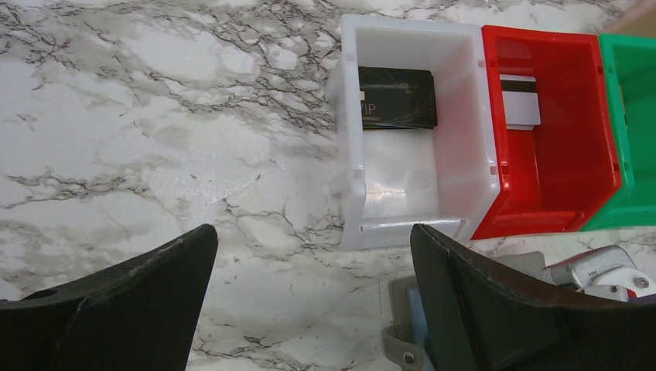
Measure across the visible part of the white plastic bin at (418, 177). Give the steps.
True span: about 12.3 cm
Edges: (337, 133), (490, 122)
Span in pixels = sqrt((490 - 337)^2 + (133 - 122)^2) = 153 px
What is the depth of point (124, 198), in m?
0.278
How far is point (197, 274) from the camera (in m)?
0.125
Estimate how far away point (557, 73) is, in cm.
33.0
